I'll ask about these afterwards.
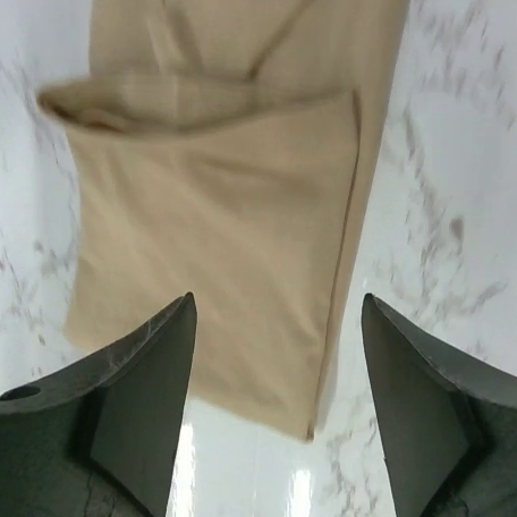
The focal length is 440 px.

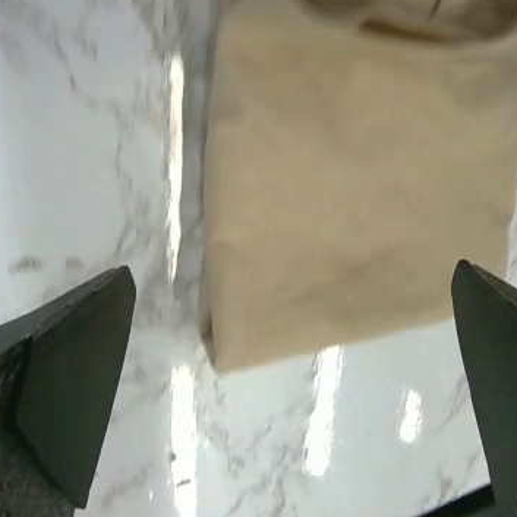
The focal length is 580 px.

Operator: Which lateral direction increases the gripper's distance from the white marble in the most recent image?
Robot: right
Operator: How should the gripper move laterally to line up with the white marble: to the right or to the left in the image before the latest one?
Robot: right
